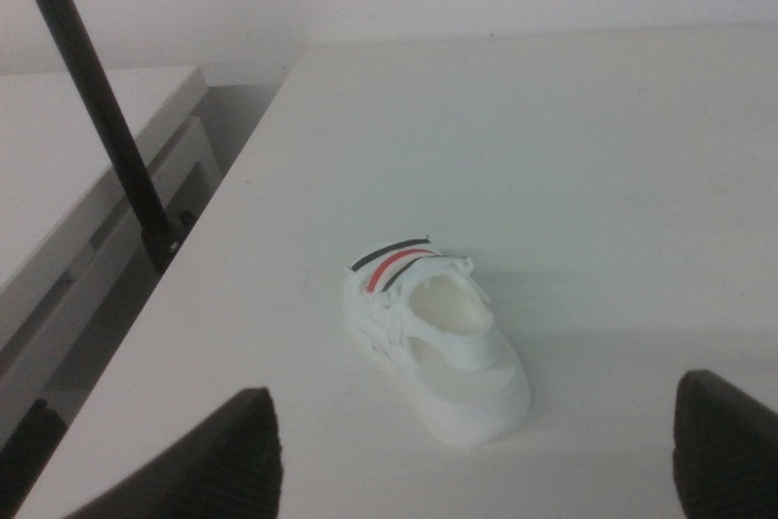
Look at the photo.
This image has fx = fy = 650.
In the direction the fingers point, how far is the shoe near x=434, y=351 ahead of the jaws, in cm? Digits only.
12.9
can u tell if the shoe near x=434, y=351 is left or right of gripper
left
